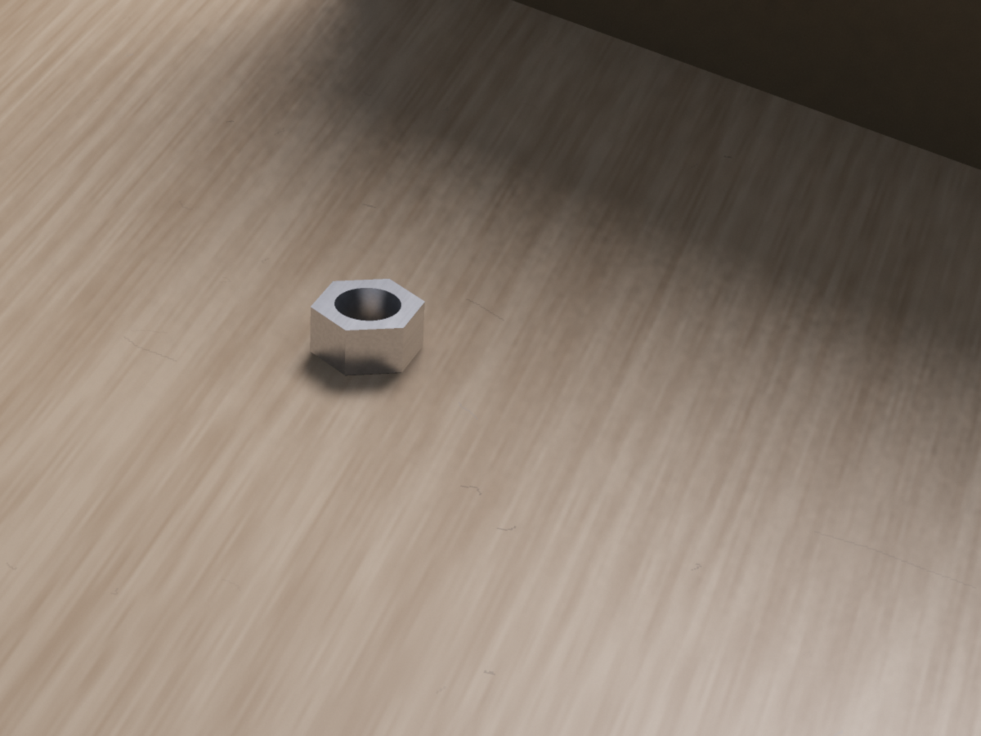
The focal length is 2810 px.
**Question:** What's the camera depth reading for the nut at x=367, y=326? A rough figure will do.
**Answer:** 533 mm

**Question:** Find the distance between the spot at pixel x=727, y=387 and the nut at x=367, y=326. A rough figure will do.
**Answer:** 70 mm

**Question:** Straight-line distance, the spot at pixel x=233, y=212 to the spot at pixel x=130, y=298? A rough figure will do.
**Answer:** 42 mm

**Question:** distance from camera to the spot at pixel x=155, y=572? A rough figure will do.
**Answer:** 479 mm

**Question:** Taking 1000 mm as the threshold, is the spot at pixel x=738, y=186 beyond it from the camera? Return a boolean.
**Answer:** false

